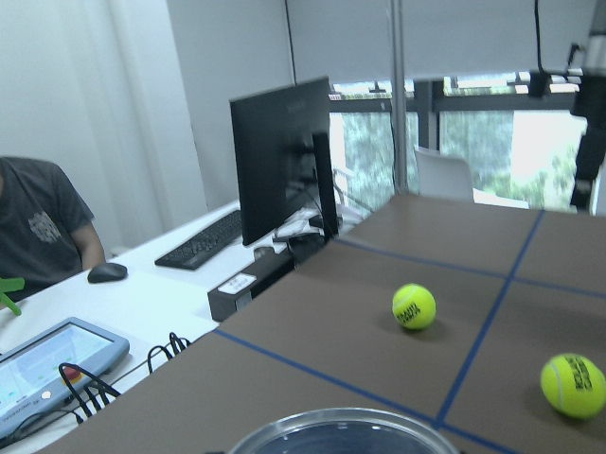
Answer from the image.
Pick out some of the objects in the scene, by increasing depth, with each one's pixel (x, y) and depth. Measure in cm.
yellow tennis ball: [572, 384], 50.2 cm
yellow tennis ball: [414, 306], 67.9 cm
black rectangular box: [233, 294], 93.0 cm
black computer monitor: [281, 134], 104.7 cm
green plastic object: [9, 285], 106.1 cm
black computer mouse: [110, 271], 119.1 cm
black keyboard: [196, 251], 128.6 cm

